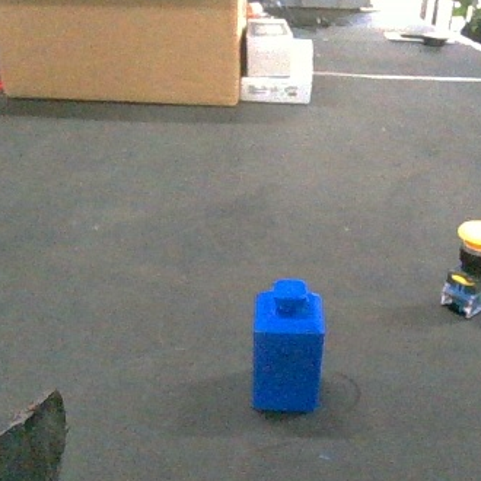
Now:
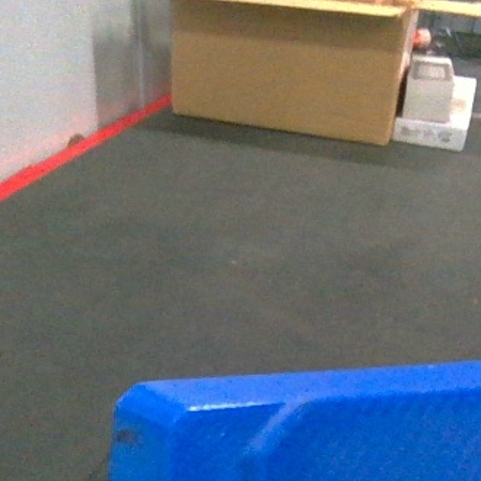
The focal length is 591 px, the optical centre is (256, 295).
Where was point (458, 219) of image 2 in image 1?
[316, 161]
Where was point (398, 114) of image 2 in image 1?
[243, 73]
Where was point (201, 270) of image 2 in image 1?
[60, 240]
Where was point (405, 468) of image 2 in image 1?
moved
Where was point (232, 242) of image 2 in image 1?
[90, 210]
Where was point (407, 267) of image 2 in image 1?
[275, 209]
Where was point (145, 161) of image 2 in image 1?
out of view
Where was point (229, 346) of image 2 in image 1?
[103, 307]
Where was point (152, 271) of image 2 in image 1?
[3, 249]
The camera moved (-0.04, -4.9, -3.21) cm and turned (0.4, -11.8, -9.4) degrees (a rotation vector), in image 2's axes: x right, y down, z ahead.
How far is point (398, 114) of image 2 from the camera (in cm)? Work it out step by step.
In image 1: (243, 73)
Lens distortion: small
Without the rotation = (243, 73) rotated by (-0.4, 11.8, 9.4) degrees = (403, 84)
Shift in y = 84 − 114 = -30 px
Pixels from centre = 84 − 295 = -211 px
Depth = (focal length × move down − pixels from centre × move ahead) ÷ shift = (591 × (-4.9) − (-211) × (-3.21)) ÷ (-30) = (-2895.9 − 677.31) ÷ (-30) = -3573.21 ÷ (-30) = 119.1 cm
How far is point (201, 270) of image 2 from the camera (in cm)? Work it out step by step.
In image 1: (60, 240)
Lens distortion: small
Without the rotation = (60, 240) rotated by (-0.4, 11.8, 9.4) degrees = (198, 226)
Shift in y = 226 − 270 = -44 px
Pixels from centre = 226 − 295 = -69 px
Depth = (focal length × move down − pixels from centre × move ahead) ÷ shift = (591 × (-4.9) − (-69) × (-3.21)) ÷ (-44) = (-2895.9 − 221.49) ÷ (-44) = -3117.39 ÷ (-44) = 70.8 cm
